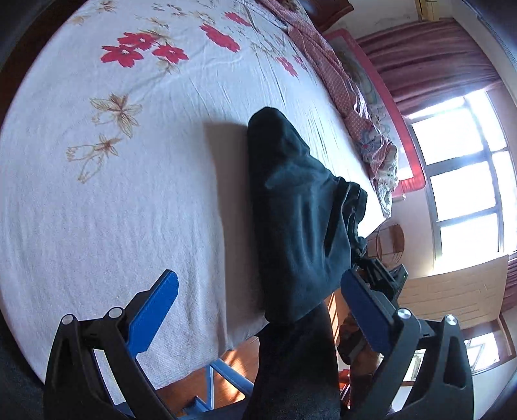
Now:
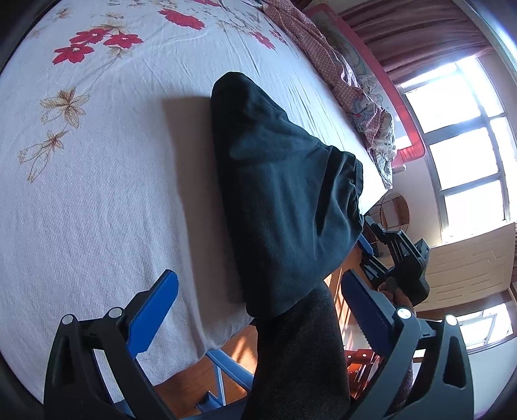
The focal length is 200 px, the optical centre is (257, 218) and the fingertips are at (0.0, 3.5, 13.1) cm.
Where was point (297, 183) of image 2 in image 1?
[313, 209]
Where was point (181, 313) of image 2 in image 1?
[212, 316]
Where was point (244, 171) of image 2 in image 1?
[274, 198]
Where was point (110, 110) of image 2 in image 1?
[162, 126]
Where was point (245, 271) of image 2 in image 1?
[268, 284]
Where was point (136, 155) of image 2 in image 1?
[186, 175]
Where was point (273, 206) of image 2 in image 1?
[296, 230]
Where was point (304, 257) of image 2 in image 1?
[315, 274]
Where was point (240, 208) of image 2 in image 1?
[271, 231]
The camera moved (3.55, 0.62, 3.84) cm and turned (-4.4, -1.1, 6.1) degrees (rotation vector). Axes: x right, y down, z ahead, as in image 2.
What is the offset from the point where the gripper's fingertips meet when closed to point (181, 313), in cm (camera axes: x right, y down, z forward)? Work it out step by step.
In image 1: (212, 316)
Lens distortion: too large to triangulate
Depth ≈ 14.8 cm
Right of the camera ≈ -6.5 cm
Down from the camera ≈ 8.1 cm
Offset = (right, down, depth) − fingertips = (-6.5, 8.1, 14.8) − (0.0, 3.5, 13.1) = (-6.5, 4.6, 1.7) cm
Would closing now pinch that exact spot? no
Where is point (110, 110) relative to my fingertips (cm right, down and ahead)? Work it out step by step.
In image 1: (162, 126)
Lens distortion: too large to triangulate
Depth ≈ 13.0 cm
Right of the camera ≈ -14.1 cm
Down from the camera ≈ -10.3 cm
Offset = (right, down, depth) − fingertips = (-14.1, -10.3, 13.0) − (0.0, 3.5, 13.1) = (-14.1, -13.8, -0.1) cm
Would closing now pinch that exact spot? no
